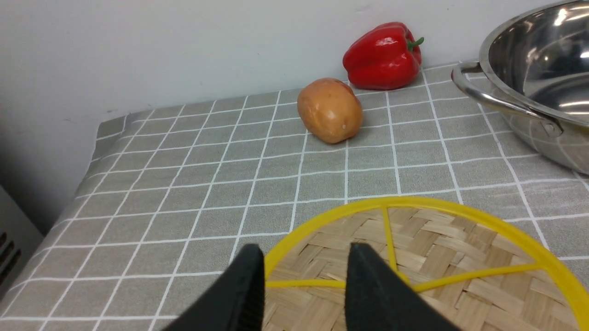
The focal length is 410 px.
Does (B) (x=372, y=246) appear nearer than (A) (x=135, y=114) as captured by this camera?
Yes

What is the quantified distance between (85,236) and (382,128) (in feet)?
1.060

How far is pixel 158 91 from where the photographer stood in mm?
614

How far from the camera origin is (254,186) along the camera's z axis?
0.418 m

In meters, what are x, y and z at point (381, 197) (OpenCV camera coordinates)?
(0.075, 0.023, 0.363)

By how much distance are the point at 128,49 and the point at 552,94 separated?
1.713ft

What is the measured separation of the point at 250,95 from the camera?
596 millimetres

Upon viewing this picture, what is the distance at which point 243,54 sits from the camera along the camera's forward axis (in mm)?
566

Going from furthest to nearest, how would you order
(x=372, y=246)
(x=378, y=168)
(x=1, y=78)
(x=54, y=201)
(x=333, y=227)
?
1. (x=54, y=201)
2. (x=1, y=78)
3. (x=378, y=168)
4. (x=333, y=227)
5. (x=372, y=246)

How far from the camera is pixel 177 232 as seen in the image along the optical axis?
1.258ft

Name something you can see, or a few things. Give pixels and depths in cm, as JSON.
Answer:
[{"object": "lid", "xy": [437, 258], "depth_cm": 26.2}]

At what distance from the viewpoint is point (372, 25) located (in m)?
0.528

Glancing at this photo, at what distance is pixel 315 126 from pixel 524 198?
203 millimetres

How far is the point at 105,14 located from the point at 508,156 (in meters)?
0.510

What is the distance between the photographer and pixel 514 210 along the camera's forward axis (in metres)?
0.321

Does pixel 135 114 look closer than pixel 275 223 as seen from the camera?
No

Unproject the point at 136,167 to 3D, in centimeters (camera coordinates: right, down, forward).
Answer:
(-19.2, -0.4, 50.1)

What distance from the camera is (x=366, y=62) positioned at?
50.1 centimetres
